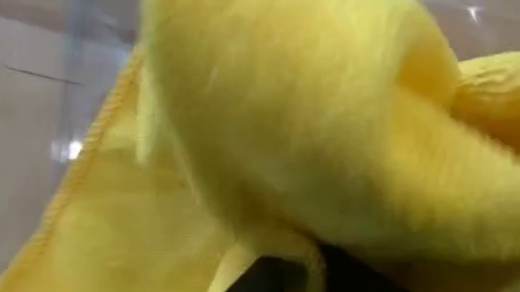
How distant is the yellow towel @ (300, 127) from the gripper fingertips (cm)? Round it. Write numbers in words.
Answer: six centimetres
